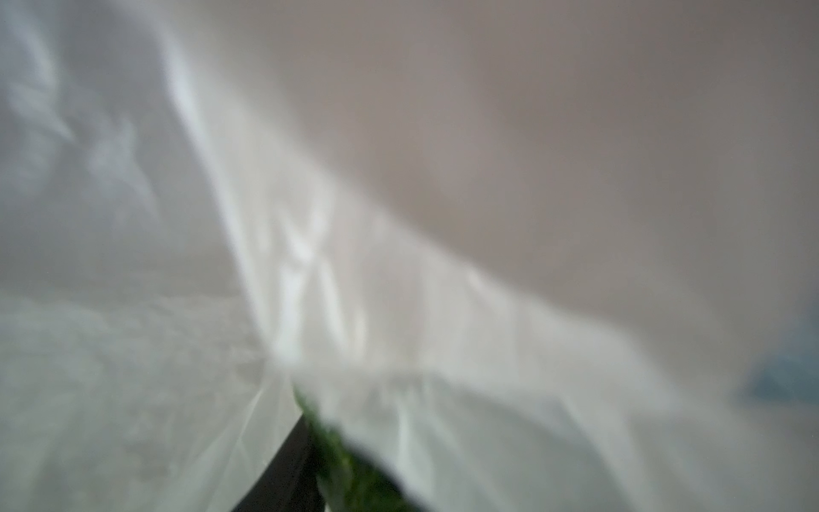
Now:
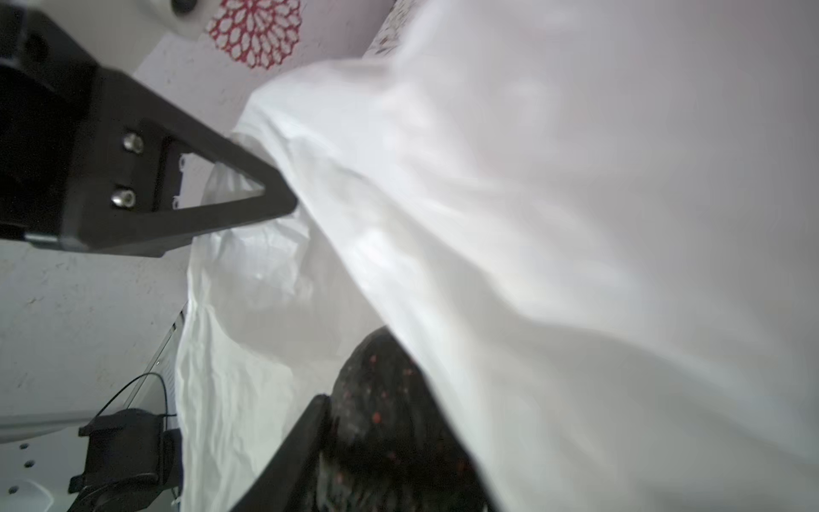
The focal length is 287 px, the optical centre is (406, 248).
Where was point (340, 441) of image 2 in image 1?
moved
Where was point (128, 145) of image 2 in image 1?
out of view
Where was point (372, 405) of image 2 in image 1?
moved
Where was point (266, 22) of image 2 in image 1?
out of view
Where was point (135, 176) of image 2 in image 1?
out of view
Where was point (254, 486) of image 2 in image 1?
moved
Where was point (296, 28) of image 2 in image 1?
out of view
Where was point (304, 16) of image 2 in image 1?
out of view
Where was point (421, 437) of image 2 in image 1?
moved
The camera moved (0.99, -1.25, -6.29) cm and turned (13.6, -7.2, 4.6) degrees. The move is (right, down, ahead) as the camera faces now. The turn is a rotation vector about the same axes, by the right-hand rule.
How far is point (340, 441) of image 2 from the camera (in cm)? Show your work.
Same point in image 1: it moved, so can't triangulate
Depth ≈ 7.2 cm
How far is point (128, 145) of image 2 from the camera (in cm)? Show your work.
Same point in image 1: out of view, so can't triangulate
Depth ≈ 11.3 cm
